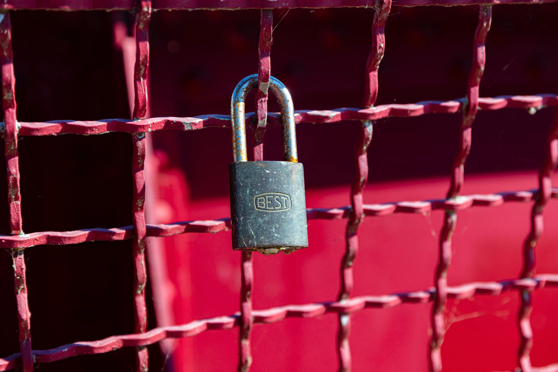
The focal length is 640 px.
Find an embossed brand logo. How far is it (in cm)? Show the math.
Position in the image: (272, 202)
Endpoints: (254, 202), (290, 202)
Apparent size = 290 - 254 = 36 px
Actual size ≈ 1.9 cm
Distance = focal length × actual size / apparent size = 640 × 1.9 / 36 = 33.8 cm
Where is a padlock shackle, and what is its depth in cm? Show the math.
Position in the image: (241, 118)
Endpoints: (240, 80), (286, 160)
Apparent size = √((286 - 240)² + (160 - 80)²) = 92 px
Actual size ≈ 4.9 cm
Distance = focal length × actual size / apparent size = 640 × 4.9 / 92 = 34.1 cm
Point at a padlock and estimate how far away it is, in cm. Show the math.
Position in the image: (265, 183)
Endpoints: (255, 74), (272, 254)
Apparent size = √((272 - 255)² + (254 - 74)²) = 181 px
Actual size ≈ 9.2 cm
Distance = focal length × actual size / apparent size = 640 × 9.2 / 181 = 32.5 cm
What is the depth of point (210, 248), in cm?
45.6
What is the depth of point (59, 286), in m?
0.464
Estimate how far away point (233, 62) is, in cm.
44.5
